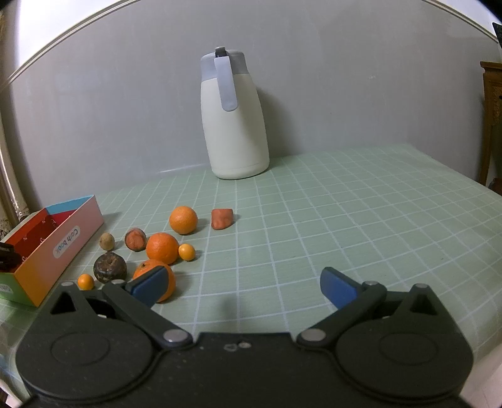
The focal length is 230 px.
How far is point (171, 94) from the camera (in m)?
0.509
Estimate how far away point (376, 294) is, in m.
0.075
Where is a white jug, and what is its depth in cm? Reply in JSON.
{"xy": [231, 108], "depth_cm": 36.3}
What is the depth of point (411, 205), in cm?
27.7
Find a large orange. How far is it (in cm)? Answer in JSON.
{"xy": [162, 245], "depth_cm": 24.4}
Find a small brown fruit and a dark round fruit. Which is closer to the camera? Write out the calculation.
Small brown fruit: at (135, 238), depth ≈ 28.2 cm
Dark round fruit: at (110, 266), depth ≈ 22.8 cm
Depths: 22.8 < 28.2
Answer: dark round fruit
